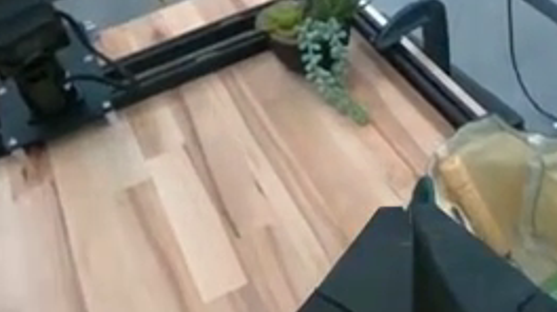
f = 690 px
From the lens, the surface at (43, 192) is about 74.2 centimeters away.
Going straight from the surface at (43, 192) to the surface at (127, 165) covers 9.0 centimeters.
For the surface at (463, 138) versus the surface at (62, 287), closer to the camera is the surface at (463, 138).
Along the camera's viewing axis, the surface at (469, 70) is 205.6 centimeters out.
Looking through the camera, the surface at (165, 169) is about 72.8 centimeters away.
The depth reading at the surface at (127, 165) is 74.5 centimeters.
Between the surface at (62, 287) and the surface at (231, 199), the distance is 17.1 centimeters.
